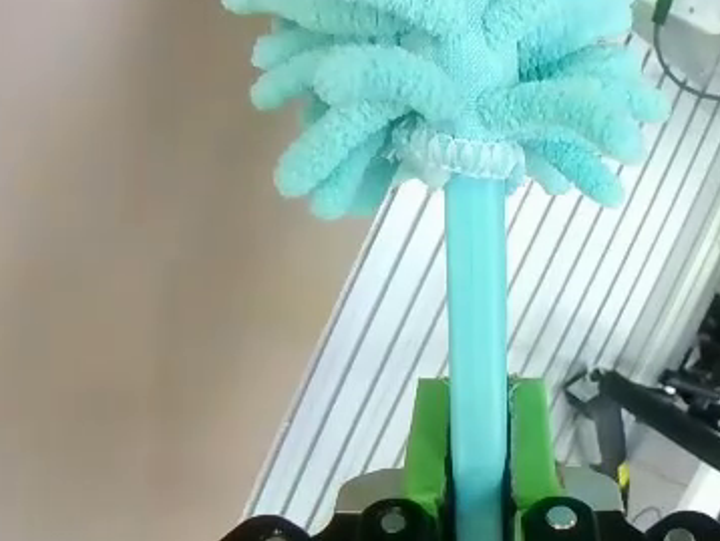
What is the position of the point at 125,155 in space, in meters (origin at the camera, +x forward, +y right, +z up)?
(0.355, -0.120, 0.056)

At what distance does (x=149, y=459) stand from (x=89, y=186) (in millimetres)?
164

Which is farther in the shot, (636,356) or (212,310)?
(636,356)

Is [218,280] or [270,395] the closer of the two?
[218,280]

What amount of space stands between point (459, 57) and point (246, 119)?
28.1 cm

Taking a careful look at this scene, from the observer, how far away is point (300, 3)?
112mm

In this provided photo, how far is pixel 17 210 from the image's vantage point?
0.342 metres

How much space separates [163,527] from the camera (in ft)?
1.408

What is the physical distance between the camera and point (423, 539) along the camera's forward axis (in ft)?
0.343

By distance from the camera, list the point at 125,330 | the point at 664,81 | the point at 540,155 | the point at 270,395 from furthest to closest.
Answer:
the point at 664,81, the point at 270,395, the point at 125,330, the point at 540,155

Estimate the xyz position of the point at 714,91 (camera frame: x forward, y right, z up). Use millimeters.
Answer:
(671, 361, 184)

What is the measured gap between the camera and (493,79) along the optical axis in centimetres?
10.8

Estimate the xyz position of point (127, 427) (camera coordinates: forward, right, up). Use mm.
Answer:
(401, -135, -90)

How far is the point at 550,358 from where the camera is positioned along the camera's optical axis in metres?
0.698

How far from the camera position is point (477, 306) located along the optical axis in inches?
4.73

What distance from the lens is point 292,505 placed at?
641 millimetres

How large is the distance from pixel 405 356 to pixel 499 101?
538mm

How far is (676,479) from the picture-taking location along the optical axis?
759 mm

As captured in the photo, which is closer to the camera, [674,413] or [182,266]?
[182,266]

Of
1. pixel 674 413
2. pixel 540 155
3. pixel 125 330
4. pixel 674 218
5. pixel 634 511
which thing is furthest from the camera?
pixel 634 511

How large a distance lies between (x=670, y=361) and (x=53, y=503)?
0.652 meters

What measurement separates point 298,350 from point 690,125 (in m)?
0.484

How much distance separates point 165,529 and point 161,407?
88mm
